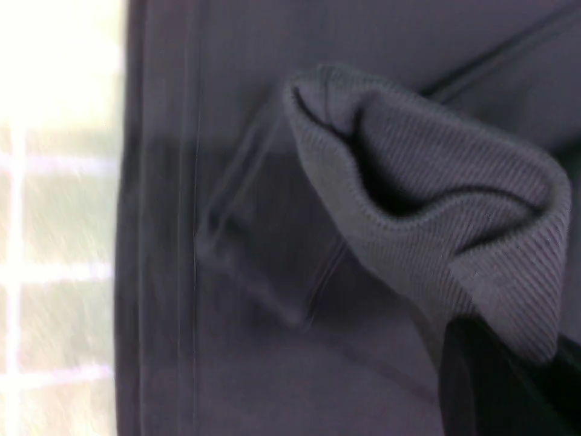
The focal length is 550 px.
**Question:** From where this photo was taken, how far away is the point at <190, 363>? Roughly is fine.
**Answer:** Seen from the camera, the point at <190, 363> lies at a depth of 0.21 meters.

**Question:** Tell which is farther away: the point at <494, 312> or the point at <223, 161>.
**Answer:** Seen from the camera, of the point at <494, 312> and the point at <223, 161> the further one is the point at <223, 161>.

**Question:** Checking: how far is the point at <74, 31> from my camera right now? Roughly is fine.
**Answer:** The point at <74, 31> lies at roughly 0.18 meters from the camera.

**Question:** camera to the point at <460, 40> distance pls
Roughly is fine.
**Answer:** The point at <460, 40> lies at roughly 0.22 meters from the camera.

